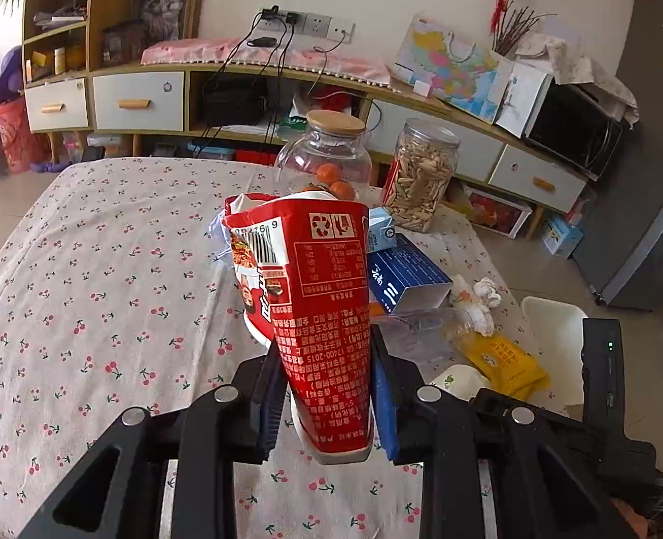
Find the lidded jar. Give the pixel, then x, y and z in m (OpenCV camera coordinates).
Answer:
(329, 162), at (-0.002, -0.145, 0.407)

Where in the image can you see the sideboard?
(142, 101)

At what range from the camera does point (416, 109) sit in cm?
82.5

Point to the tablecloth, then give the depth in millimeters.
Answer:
(96, 289), 270 millimeters

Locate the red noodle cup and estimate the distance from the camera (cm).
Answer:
(319,309), 8.9 cm

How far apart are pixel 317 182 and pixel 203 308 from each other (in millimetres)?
232

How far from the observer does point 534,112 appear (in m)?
0.759

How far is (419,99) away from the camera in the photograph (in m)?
0.825

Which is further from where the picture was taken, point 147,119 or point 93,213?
point 147,119

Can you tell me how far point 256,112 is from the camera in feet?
2.881

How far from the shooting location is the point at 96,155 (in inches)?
31.70

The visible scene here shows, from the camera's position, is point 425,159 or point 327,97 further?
point 327,97

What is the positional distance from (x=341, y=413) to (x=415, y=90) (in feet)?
3.420

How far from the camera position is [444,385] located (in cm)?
23.7

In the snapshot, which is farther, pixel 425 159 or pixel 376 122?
pixel 376 122

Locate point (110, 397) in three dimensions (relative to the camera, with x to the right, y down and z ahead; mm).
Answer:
(-188, 111, 201)

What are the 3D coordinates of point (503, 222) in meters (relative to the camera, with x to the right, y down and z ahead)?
(0.717, -0.189, 1.150)

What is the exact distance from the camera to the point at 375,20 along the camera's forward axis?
0.841 metres

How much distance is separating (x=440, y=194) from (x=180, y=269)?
357mm

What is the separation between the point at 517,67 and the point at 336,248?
123.4 centimetres

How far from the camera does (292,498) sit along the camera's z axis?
0.618ft
